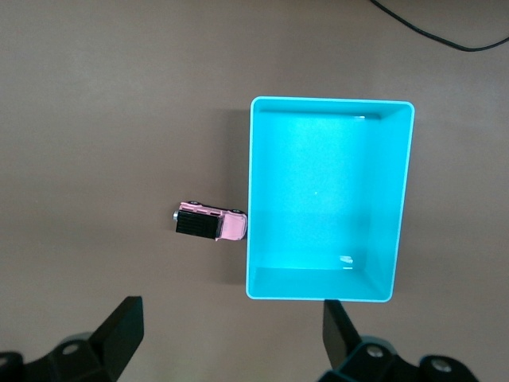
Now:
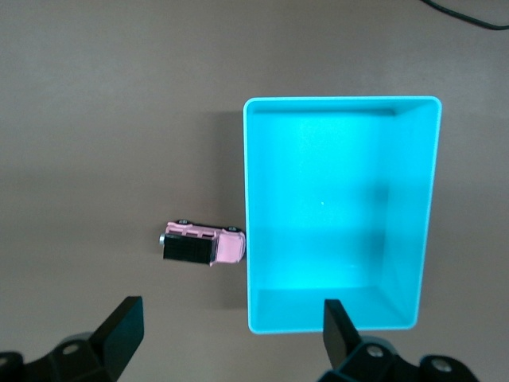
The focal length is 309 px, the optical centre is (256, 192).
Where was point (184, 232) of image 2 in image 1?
[194, 210]
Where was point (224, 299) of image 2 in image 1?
[226, 274]
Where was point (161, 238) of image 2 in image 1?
[175, 214]
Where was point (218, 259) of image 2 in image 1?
[223, 236]
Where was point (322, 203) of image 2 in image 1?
[315, 192]
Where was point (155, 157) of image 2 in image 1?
[174, 146]
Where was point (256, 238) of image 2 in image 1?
[256, 220]
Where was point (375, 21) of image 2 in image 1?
[366, 39]
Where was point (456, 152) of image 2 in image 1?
[433, 153]
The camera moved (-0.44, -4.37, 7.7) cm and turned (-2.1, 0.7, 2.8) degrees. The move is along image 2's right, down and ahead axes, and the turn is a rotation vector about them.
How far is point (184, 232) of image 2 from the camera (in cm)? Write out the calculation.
Same point in image 1: (194, 210)
Lens distortion: small
With the camera's turn undone = (194, 210) rotated by (2.1, -0.7, -2.8) degrees = (191, 202)
Disparity in y = 202 - 232 = -30 px
Pixels from centre = 202 - 192 = 10 px
Depth = (focal length * move down - pixels from centre * move ahead) / disparity = (309 * (-4.37) - 10 * 7.7) / (-30) = (-1350.33 - 77) / (-30) = -1427.33 / (-30) = 47.6 cm
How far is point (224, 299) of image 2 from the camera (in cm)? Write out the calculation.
Same point in image 1: (226, 274)
Lens distortion: small
With the camera's turn undone = (226, 274) rotated by (2.1, -0.7, -2.8) degrees = (226, 264)
Disparity in y = 264 - 299 = -35 px
Pixels from centre = 264 - 192 = 72 px
Depth = (focal length * move down - pixels from centre * move ahead) / disparity = (309 * (-4.37) - 72 * 7.7) / (-35) = (-1350.33 - 554.4) / (-35) = -1904.73 / (-35) = 54.4 cm
